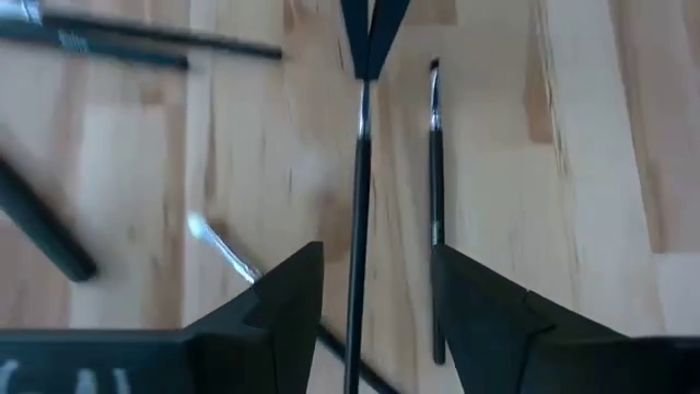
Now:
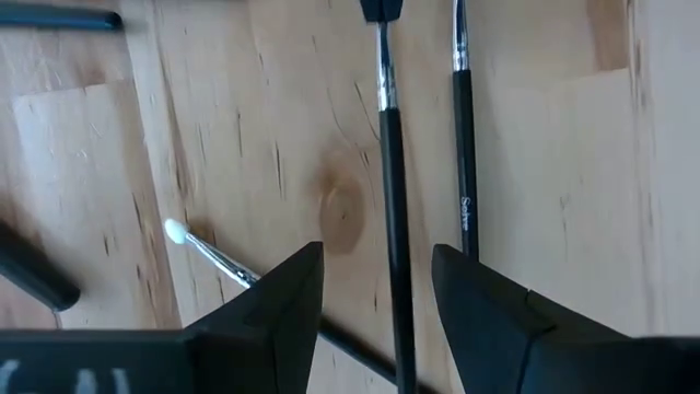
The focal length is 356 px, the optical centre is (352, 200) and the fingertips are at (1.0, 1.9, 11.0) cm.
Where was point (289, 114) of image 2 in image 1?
[304, 146]
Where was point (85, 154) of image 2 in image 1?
[133, 155]
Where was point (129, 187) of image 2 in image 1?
[163, 186]
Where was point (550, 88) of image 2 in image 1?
[499, 152]
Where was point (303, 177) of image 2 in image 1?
[308, 194]
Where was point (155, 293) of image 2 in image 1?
[166, 278]
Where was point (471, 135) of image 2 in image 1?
[441, 177]
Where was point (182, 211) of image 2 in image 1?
[204, 210]
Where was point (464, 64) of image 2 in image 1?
[437, 125]
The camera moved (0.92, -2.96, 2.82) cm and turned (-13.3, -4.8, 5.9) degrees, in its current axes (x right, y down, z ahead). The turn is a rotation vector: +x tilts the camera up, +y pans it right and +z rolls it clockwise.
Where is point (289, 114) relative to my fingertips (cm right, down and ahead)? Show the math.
Same point in image 1: (304, 146)
Lens distortion: small
Corrected for the turn = (304, 146) rotated by (13.3, 4.8, -5.9) degrees = (322, 62)
Shift in y = 62 - 114 = -52 px
Pixels from centre = 62 - 200 = -138 px
Depth = (focal length * move down - pixels from centre * move ahead) / shift = (356 * (-2.96) - (-138) * 2.82) / (-52) = (-1053.76 - (-389.16)) / (-52) = -664.6 / (-52) = 12.8 cm
Right of the camera = (x - centre x) * depth / focal length = (289 - 352) * 12.8 / 356 = -2.3 cm
Down from the camera = (y - centre y) * depth / focal length = (114 - 200) * 12.8 / 356 = -3.1 cm
From the fingertips = (right, down, depth) - fingertips = (-2.3, -3.1, 12.8) - (1.0, 1.9, 11.0) = (-3.3, -5.0, 1.8) cm
Would closing now pinch that exact spot? no
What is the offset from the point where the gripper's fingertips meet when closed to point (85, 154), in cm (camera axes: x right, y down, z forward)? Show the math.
Same point in image 1: (133, 155)
Lens distortion: small
Corrected for the turn = (133, 155) rotated by (13.3, 4.8, -5.9) degrees = (155, 93)
Shift in x = 155 - 85 = 70 px
Pixels from centre = 155 - 352 = -197 px
Depth = (focal length * move right - pixels from centre * move ahead) / shift = (356 * 0.92 - (-197) * 2.82) / 70 = (327.52 - (-555.54)) / 70 = 883.06 / 70 = 12.6 cm
Right of the camera ≈ -9.6 cm
Down from the camera ≈ -1.6 cm
From the fingertips = (right, down, depth) - fingertips = (-9.6, -1.6, 12.6) - (1.0, 1.9, 11.0) = (-10.6, -3.5, 1.6) cm
Would closing now pinch that exact spot? no
